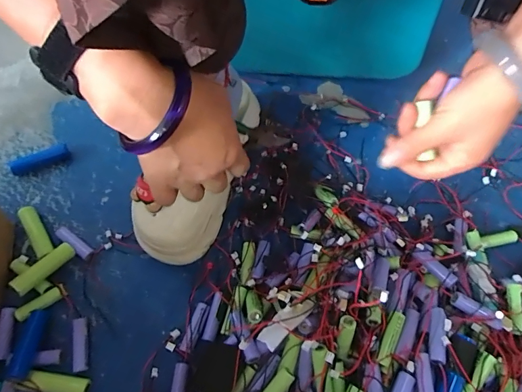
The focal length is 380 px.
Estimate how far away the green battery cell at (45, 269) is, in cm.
40.0
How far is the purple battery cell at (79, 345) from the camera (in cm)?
38.0
